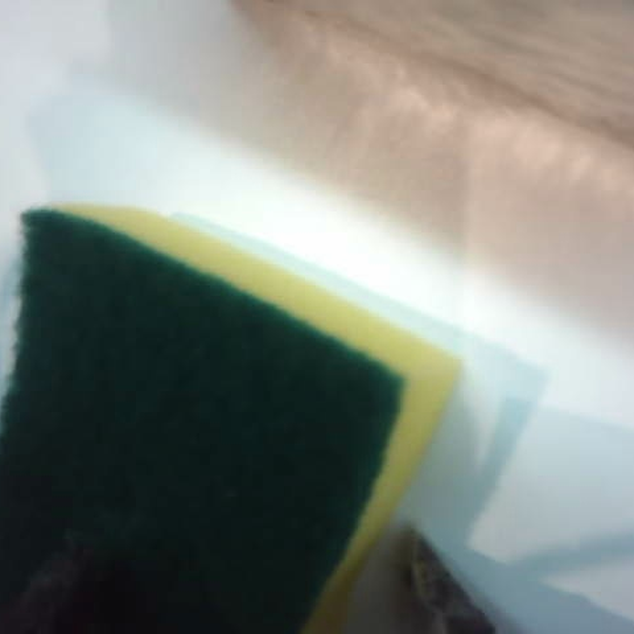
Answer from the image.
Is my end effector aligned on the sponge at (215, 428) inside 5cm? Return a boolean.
True
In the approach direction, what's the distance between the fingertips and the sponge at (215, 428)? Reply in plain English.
Ignoring sideways offset, the sponge at (215, 428) is ahead of the fingertips along the gripper's axis by 0.6cm.
